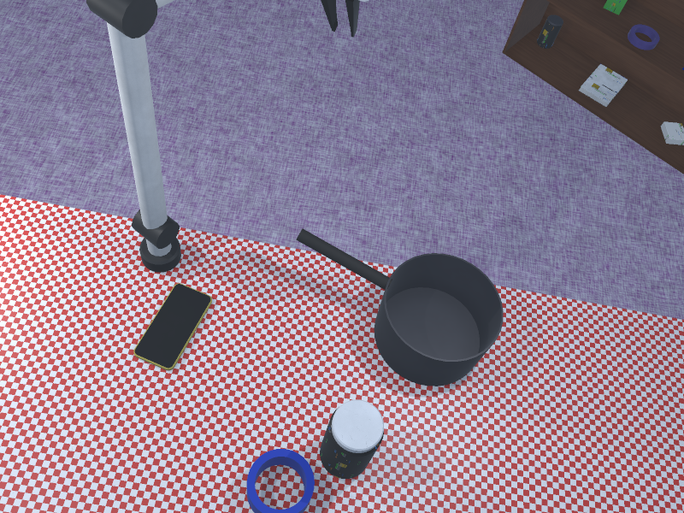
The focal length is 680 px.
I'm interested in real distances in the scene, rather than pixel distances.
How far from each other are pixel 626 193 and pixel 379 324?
1.64 metres

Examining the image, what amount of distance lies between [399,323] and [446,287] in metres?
0.11

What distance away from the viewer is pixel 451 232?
2.24 meters

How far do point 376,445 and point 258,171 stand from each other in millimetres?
1472

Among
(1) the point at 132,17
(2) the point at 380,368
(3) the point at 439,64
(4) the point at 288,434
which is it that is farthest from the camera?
(3) the point at 439,64

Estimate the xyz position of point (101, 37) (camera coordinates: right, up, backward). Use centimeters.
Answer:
(-89.3, 81.4, -250.9)

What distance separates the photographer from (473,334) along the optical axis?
121.3 cm

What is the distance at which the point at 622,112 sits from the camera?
263.9cm

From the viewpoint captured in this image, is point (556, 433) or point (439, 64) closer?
point (556, 433)

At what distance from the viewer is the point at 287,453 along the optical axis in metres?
1.02

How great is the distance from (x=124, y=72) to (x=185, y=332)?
472 millimetres

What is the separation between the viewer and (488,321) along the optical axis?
3.845 feet

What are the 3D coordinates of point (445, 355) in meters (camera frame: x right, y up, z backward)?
(0.182, -0.173, -1.185)

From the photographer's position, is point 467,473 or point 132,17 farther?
point 467,473

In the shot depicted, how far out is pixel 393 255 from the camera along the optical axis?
7.115 feet

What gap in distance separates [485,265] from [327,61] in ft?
3.35

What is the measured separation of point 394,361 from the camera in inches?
44.68

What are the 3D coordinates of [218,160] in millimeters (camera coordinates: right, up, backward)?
(-416, 324, -2279)

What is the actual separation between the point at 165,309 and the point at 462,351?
52.3cm

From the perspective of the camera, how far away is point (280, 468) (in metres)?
1.05

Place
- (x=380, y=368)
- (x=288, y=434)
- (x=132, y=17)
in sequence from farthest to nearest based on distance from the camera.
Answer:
(x=380, y=368), (x=288, y=434), (x=132, y=17)

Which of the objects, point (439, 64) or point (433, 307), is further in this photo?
point (439, 64)

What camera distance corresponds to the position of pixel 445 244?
2.21 meters
